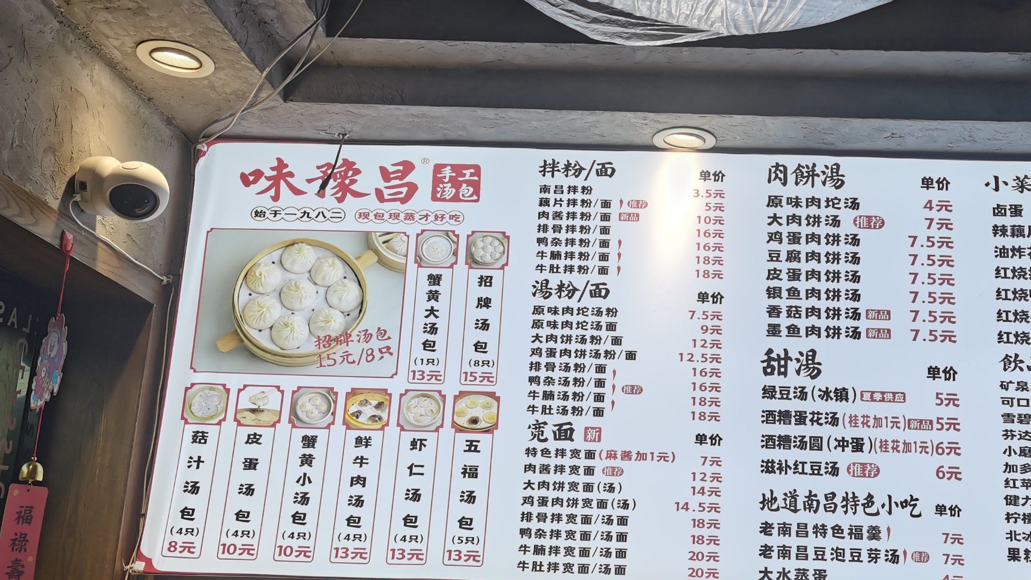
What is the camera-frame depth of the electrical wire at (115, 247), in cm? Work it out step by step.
Edge pixels: (67, 203), (165, 284)
Physical size across the view ~ 19.3 cm
Size in the image = sqrt((165 - 67)**2 + (284 - 203)**2) = 127 px
Focal length ~ 1040 px
Distance = focal length * physical size / size in the image = 1040 * 19.3 / 127 = 158.0 cm
